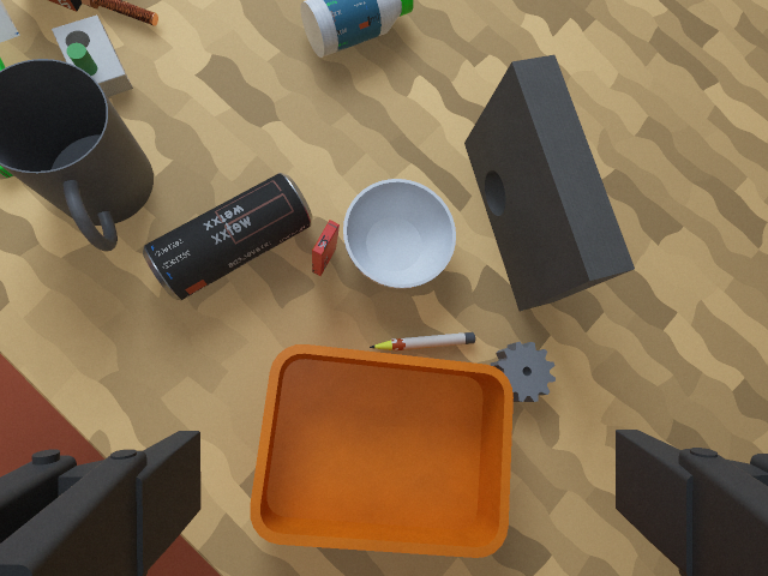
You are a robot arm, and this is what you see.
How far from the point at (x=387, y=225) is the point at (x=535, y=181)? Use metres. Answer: 0.14 m
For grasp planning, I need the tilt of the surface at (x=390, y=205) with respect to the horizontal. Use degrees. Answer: 47 deg
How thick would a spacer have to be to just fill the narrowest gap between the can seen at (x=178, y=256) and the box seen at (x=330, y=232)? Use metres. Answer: 0.02 m
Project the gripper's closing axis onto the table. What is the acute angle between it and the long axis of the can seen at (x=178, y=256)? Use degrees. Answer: 34 deg
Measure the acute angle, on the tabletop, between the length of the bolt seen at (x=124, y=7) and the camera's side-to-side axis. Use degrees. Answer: 18 deg
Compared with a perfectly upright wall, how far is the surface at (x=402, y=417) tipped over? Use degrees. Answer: 90 deg
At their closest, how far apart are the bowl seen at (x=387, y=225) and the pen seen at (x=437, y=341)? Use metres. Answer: 0.05 m
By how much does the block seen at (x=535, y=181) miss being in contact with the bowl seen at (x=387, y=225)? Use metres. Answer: 0.05 m
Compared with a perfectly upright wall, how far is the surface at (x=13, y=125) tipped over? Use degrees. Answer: 0 deg
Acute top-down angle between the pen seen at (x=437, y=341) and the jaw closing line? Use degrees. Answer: 6 deg
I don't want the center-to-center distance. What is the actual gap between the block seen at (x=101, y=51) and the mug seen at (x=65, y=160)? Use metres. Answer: 0.03 m
